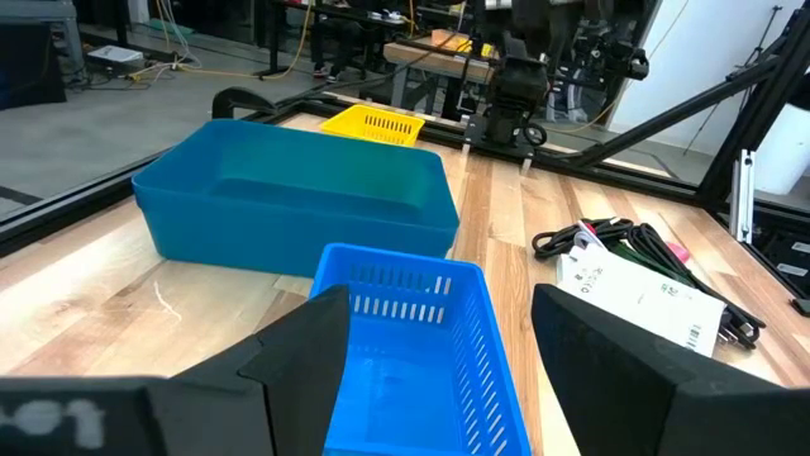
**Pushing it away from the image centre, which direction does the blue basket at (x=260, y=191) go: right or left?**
left

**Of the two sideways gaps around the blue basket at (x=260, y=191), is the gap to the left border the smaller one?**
yes

